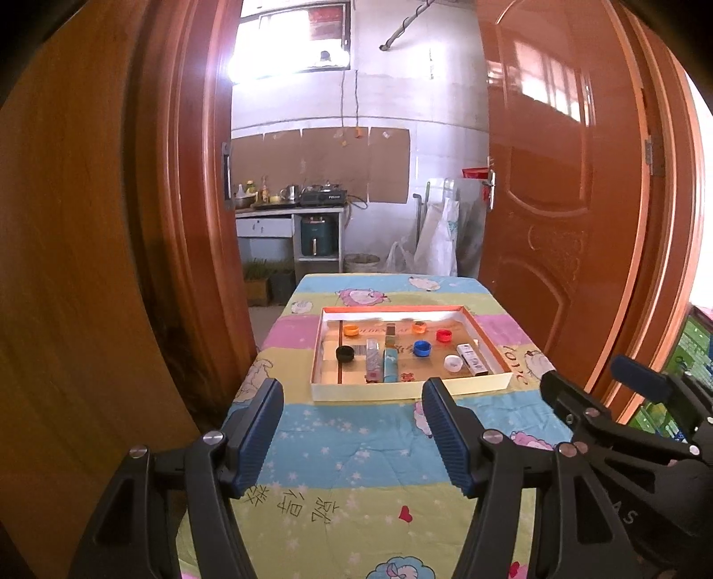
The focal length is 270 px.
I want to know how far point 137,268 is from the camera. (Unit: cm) 24.7
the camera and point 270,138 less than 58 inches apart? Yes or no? no
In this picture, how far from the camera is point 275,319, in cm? 190.2
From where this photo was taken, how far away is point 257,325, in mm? 1819
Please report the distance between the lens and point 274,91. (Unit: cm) 172.8
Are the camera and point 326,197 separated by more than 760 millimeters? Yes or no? yes
